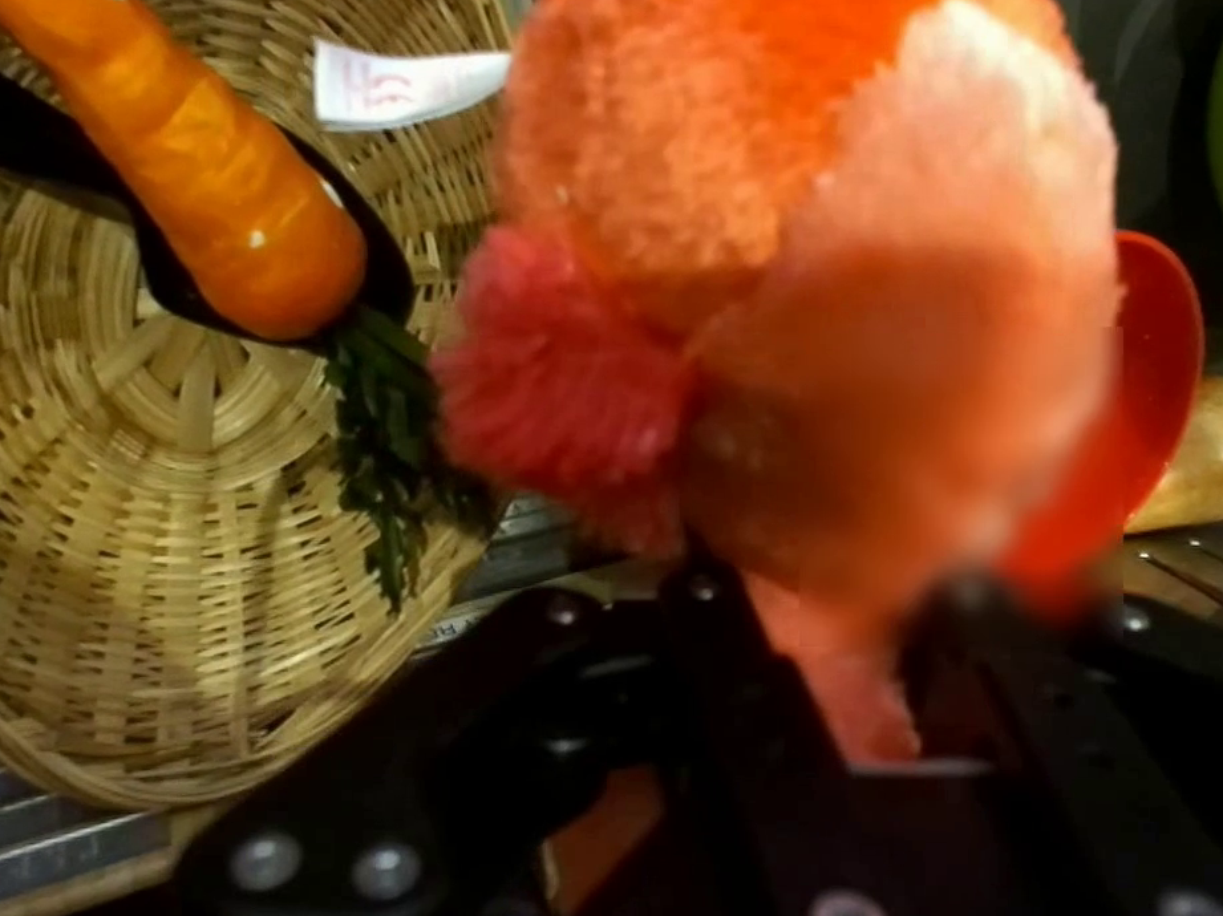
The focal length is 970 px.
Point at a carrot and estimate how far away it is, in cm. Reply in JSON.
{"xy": [267, 242], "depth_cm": 21.5}
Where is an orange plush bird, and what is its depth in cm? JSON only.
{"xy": [781, 355], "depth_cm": 12.4}
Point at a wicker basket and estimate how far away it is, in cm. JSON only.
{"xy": [49, 454], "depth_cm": 26.9}
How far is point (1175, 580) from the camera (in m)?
0.415
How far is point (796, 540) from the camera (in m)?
0.133
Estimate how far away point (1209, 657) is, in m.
0.113
